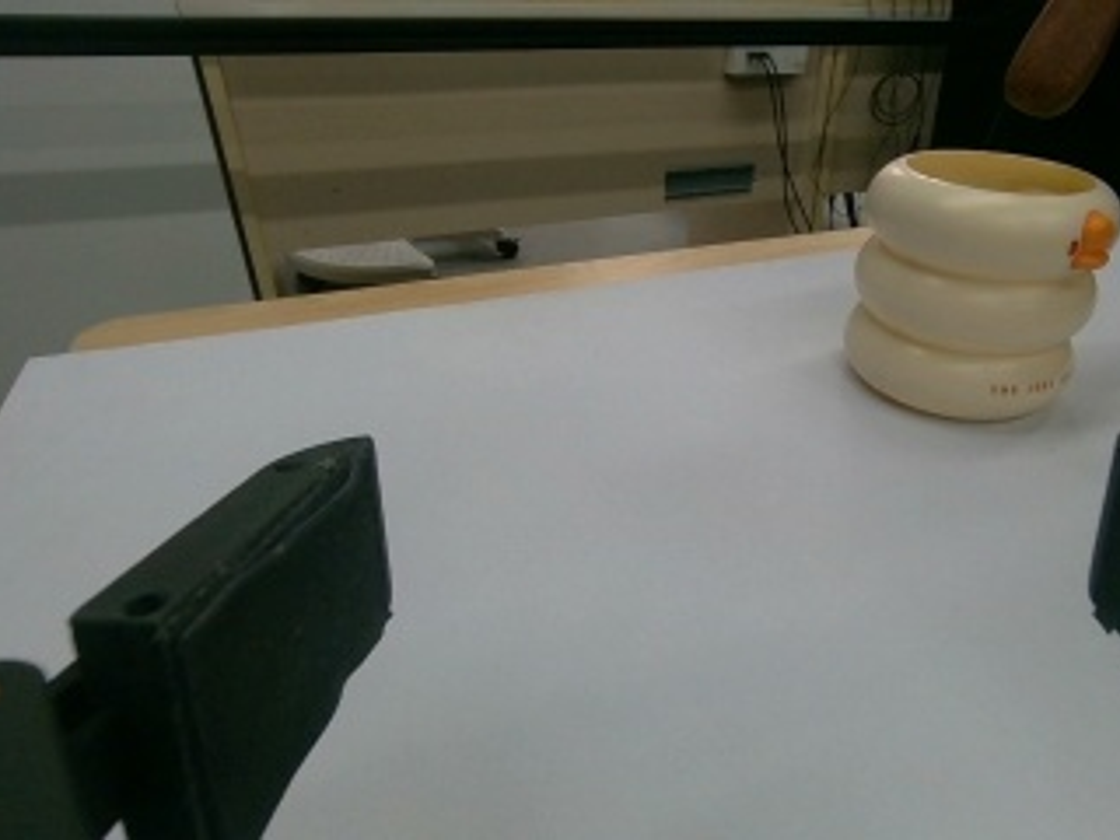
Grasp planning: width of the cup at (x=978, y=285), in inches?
Approx. 3.9 inches.
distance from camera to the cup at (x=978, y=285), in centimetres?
Approx. 30.5 centimetres.
